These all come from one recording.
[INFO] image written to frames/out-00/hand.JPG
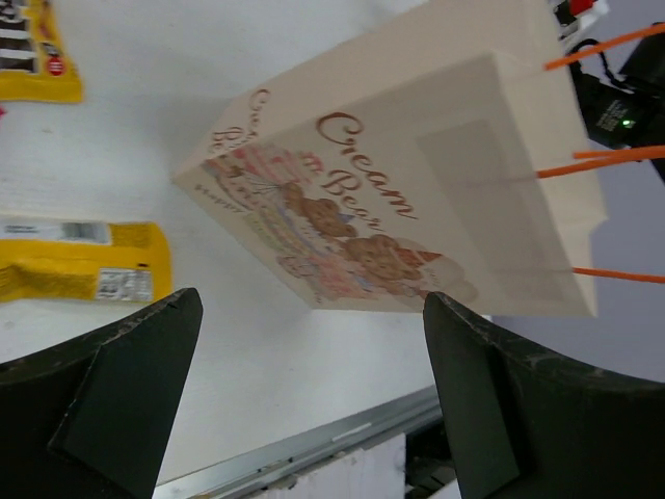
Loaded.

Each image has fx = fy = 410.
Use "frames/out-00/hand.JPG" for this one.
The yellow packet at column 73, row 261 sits 263 millimetres from the camera.
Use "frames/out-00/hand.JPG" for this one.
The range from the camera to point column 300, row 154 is 255 millimetres.
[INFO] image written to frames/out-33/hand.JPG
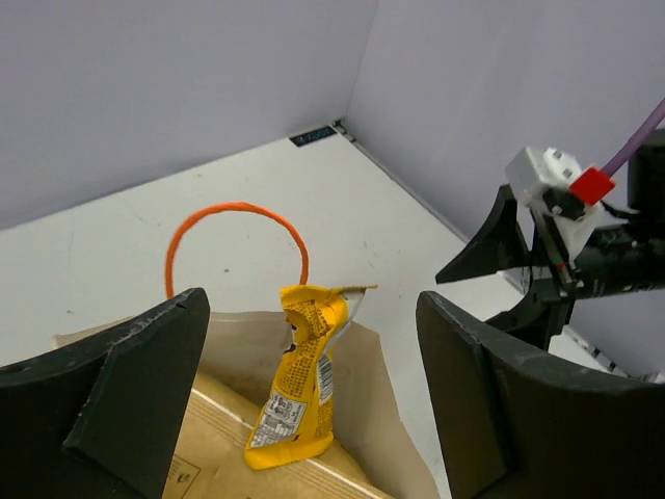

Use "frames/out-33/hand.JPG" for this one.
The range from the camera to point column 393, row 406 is 268 millimetres.
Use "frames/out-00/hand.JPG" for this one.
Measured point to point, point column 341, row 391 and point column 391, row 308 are 156 millimetres apart.
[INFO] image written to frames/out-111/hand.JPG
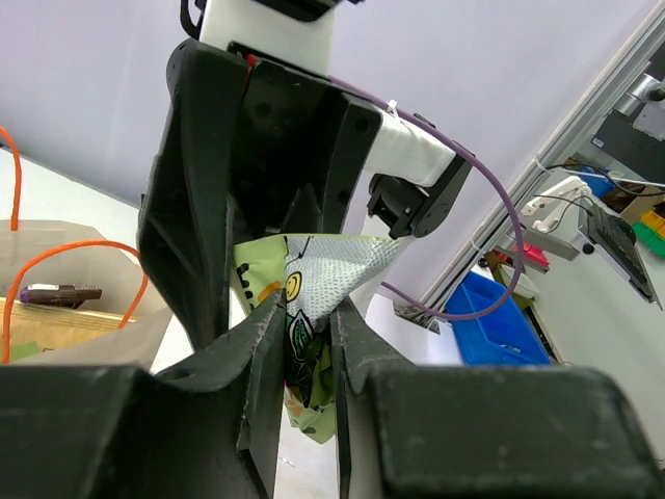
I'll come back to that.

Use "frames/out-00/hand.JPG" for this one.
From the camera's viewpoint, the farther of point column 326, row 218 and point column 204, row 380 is point column 204, row 380.
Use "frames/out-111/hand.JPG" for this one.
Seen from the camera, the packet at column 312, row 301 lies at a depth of 124 millimetres.
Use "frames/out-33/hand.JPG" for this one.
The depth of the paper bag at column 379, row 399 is 277 millimetres.
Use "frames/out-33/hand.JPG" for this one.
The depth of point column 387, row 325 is 602 millimetres.
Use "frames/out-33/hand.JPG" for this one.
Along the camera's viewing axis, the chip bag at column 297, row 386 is 239 millimetres out.
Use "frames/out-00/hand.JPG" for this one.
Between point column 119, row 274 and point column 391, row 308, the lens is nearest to point column 119, row 274.
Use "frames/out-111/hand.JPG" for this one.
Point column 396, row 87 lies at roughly 763 millimetres from the camera.
